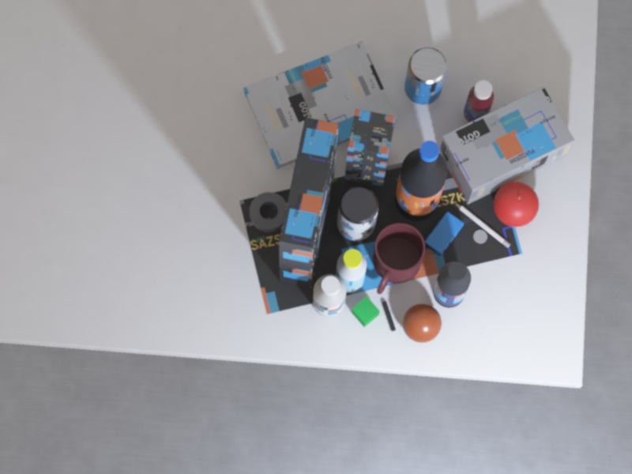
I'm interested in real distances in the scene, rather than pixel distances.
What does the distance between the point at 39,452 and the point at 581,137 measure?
1.335 metres

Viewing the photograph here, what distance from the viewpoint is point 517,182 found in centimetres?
315.7

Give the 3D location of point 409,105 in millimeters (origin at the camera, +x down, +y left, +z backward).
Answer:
(-231, -165, -3248)

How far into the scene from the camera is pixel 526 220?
3.145 metres

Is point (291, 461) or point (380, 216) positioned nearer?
point (380, 216)

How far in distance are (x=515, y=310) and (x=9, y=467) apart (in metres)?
1.214

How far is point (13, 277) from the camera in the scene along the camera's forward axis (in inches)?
124.48

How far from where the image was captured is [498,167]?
312.7 centimetres

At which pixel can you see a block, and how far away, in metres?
(365,311), 3.122 metres

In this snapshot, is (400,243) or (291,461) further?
(291,461)

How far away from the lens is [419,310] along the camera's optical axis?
10.152 feet

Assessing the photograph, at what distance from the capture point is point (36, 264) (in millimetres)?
3168

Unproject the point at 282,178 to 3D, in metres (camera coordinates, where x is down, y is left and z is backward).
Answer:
(-0.102, 0.058, -3.212)

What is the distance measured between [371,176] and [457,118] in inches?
8.07

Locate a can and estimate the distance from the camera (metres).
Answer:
(425, 76), 3.133 metres

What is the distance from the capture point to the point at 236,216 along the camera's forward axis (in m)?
3.194

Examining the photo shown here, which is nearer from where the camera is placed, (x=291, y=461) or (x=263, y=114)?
(x=263, y=114)

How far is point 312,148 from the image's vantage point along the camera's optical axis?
2.926m

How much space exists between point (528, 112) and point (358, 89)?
0.304m
